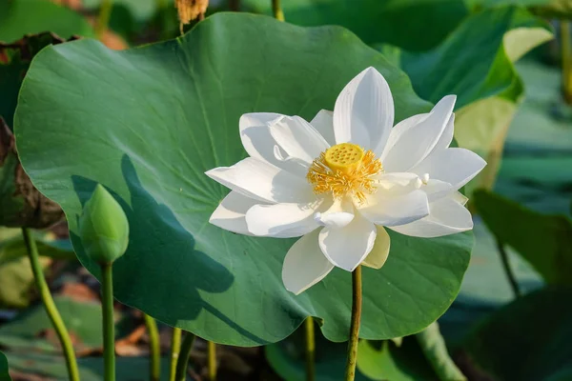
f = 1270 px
**Decide: the large green lotus leaf near <194, 135> or the flower center near <345, 171>, larger in actual size. Reply in plain English.**
When the large green lotus leaf near <194, 135> is compared to the flower center near <345, 171>, the one with the greater longest dimension is the large green lotus leaf.

**I'm about to grab the yellow seed pod near <344, 157>. How wide is it? (in inches) Roughly is fine. Reply in plain English.**
From the image, the width of the yellow seed pod near <344, 157> is estimated at 1 inch.

**How far does the white lotus flower near <346, 180> lie from the point of view of this shot? (in inches) Roughly is fine. Reply in plain English.**
The white lotus flower near <346, 180> appears at a camera distance of 37 inches.

**Which lies at the greater depth: the yellow seed pod near <344, 157> or the large green lotus leaf near <194, 135>? Reply in plain English.**
Depth comparison of the yellow seed pod near <344, 157> and the large green lotus leaf near <194, 135>: the farther is the large green lotus leaf.

**The lotus flower bud near <103, 228> and the white lotus flower near <346, 180>: which is the larger item? Reply in plain English.**
Regardless of how they appear in the image, the bigger of the lotus flower bud near <103, 228> and the white lotus flower near <346, 180> is the white lotus flower.

**How far is the lotus flower bud near <103, 228> located from the flower center near <345, 171>? (in inches) Roughly is fine. Reply in plain English.**
The flower center near <345, 171> lies at a distance from the lotus flower bud near <103, 228> of about 7 inches.

